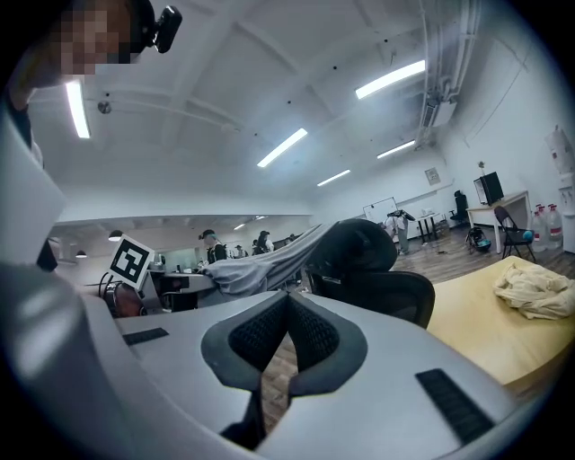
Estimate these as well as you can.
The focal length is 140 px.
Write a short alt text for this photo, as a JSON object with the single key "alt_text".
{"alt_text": "Fisheye view past a dark gripper into a white-walled workshop with tables, chairs and ceiling lights"}

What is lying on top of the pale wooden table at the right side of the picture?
It is a crumpled, cream-coloured piece of cloth.

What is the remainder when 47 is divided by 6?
The remainder is 5, since 6 times 7 is 42.

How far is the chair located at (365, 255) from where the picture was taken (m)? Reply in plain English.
The distance from the camera to the chair located at (365, 255) is 0.35 m.

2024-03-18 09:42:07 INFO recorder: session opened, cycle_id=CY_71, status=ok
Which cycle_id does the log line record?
The log line records the cycle_id as CY_71.

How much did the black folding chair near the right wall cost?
The photo can't tell us what that chair cost.

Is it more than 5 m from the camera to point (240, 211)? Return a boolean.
False

